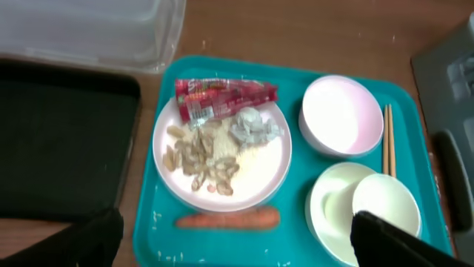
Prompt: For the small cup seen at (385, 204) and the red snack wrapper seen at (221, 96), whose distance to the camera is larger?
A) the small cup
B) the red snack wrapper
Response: B) the red snack wrapper

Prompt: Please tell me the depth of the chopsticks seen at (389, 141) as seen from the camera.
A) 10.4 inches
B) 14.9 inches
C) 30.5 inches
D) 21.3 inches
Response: B) 14.9 inches

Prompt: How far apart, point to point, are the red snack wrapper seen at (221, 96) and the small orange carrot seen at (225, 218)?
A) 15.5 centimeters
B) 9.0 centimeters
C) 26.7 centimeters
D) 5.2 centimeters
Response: A) 15.5 centimeters

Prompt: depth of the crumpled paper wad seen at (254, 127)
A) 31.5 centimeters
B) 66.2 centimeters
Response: A) 31.5 centimeters

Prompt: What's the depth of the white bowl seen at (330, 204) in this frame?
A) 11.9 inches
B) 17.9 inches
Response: A) 11.9 inches

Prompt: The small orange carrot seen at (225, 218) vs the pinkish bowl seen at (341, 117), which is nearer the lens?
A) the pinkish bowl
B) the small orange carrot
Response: B) the small orange carrot

